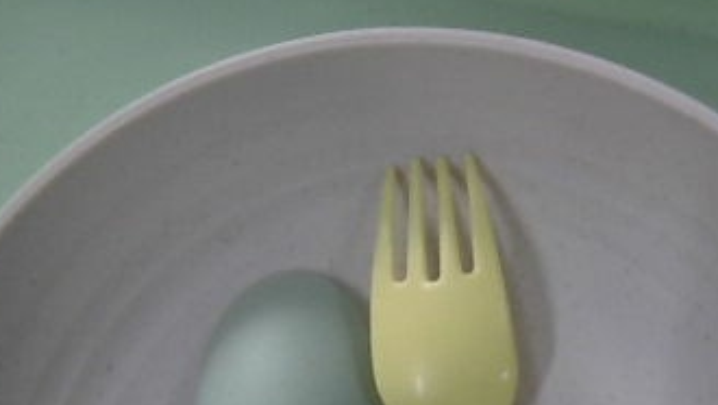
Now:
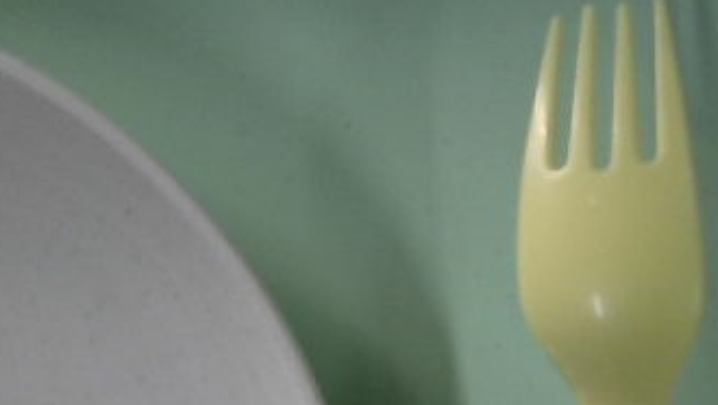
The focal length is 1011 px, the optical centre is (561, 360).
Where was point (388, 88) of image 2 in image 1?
out of view
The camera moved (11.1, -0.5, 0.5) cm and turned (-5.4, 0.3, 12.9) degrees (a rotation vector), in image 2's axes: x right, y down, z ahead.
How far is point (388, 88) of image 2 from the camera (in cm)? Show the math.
In image 1: out of view, so can't triangulate
Estimated depth ≈ 18.0 cm
